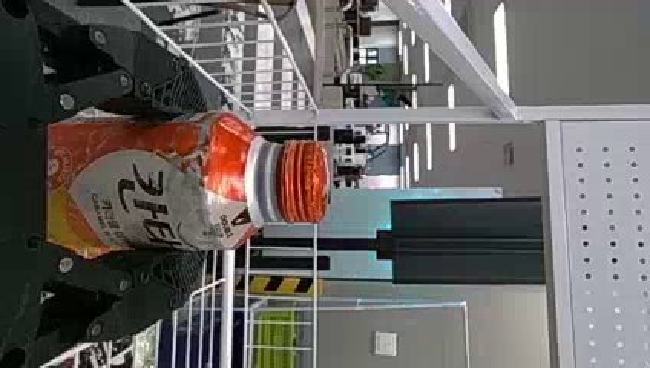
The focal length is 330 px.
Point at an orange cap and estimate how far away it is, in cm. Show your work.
Location: (304, 181)
Edge pixels: (303, 141), (303, 221)
Apparent size = 221 - 141 = 80 px
True size ~ 3.4 cm
Depth = focal length * true size / apparent size = 330 * 3.4 / 80 = 14.0 cm
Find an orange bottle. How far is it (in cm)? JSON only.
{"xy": [134, 184], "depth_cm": 13.1}
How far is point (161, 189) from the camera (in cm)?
12.9
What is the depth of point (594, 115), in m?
0.340
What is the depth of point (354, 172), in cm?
845.1
